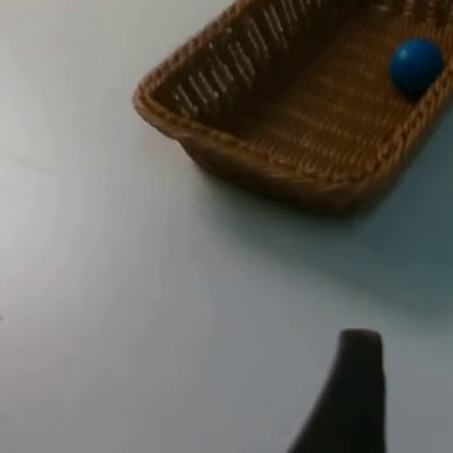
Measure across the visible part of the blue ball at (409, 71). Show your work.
True size ≈ 4.5 cm
Edge pixels: (397, 87), (433, 43)
Size in pixels = sqrt((433 - 397)^2 + (87 - 43)^2) = 57 px
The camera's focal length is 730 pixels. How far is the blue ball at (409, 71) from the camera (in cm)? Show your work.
Depth = focal length * true size / size in pixels = 730 * 4.5 / 57 = 57.6 cm
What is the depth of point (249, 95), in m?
0.596
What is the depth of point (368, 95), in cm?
59.5
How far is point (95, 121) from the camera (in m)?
0.580
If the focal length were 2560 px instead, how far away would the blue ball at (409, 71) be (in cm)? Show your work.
Depth = focal length * true size / size in pixels = 2560 * 4.5 / 57 = 202.1 cm
